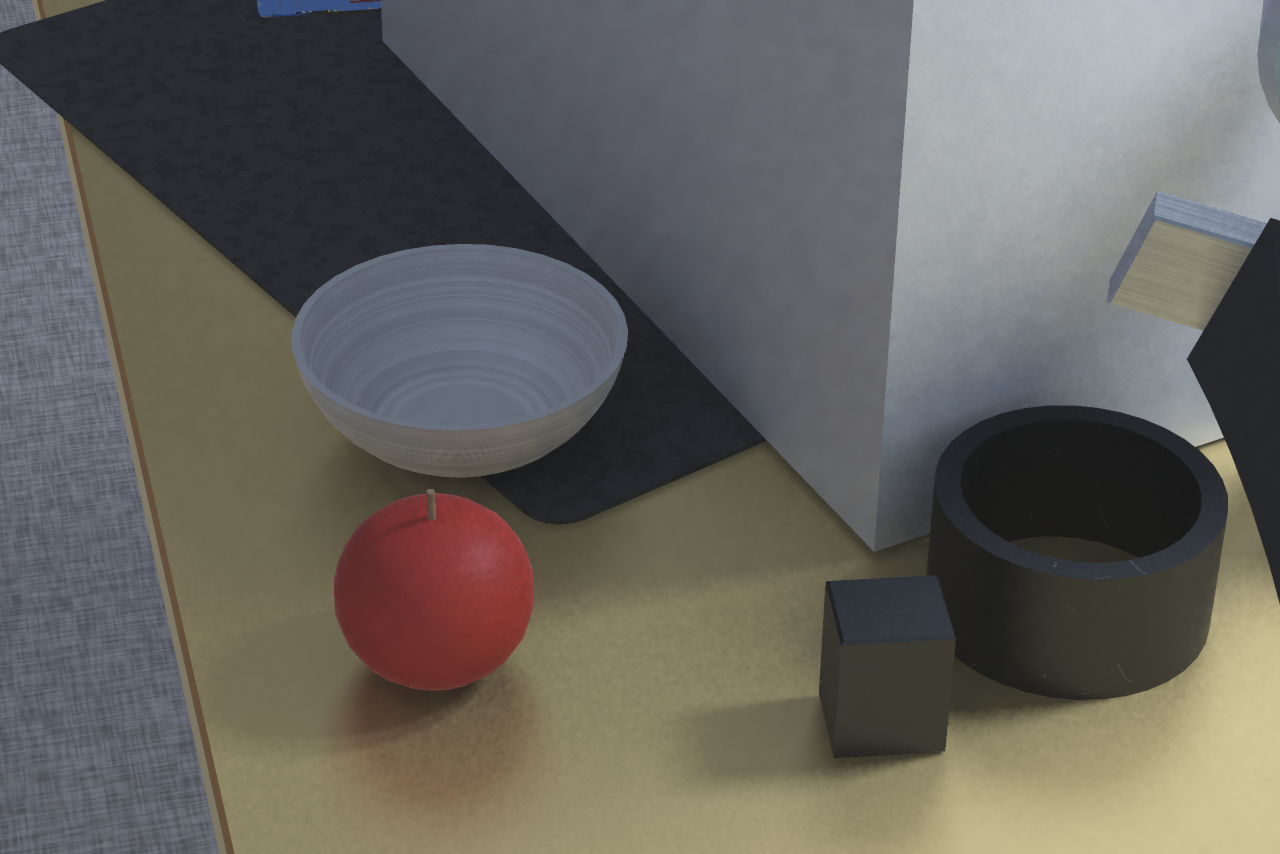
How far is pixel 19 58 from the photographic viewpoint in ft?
4.178

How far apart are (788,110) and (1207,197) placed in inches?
5.58

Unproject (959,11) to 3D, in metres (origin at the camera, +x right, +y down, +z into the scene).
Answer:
(0.095, -0.123, 0.896)

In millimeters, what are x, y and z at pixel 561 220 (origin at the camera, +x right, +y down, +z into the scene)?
(-30, -80, 1167)

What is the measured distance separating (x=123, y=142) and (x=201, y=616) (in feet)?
1.007

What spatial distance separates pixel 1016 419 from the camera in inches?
38.85

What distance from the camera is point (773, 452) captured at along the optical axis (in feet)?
3.452

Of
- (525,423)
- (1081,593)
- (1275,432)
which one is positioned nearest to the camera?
(1275,432)

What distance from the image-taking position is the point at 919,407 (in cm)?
97.7

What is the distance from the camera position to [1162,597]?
92.9 centimetres

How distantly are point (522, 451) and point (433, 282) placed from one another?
0.103m

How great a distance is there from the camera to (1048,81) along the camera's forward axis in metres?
0.928

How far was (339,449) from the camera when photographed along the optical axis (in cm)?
105.1

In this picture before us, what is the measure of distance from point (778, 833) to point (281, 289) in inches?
13.37

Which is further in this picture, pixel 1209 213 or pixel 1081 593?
pixel 1081 593

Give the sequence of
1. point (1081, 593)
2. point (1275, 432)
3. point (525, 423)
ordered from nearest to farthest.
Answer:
point (1275, 432)
point (1081, 593)
point (525, 423)

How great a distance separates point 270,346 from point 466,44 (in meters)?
0.174

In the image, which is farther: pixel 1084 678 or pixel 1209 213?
pixel 1084 678

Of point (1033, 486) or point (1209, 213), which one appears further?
point (1033, 486)

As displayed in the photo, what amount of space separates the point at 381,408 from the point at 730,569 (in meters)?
0.146

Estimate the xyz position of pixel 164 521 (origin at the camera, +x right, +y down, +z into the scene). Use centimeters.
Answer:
(-16.0, 3.2, 101.6)

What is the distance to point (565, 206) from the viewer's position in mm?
1160

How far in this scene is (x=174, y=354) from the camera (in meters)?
1.097
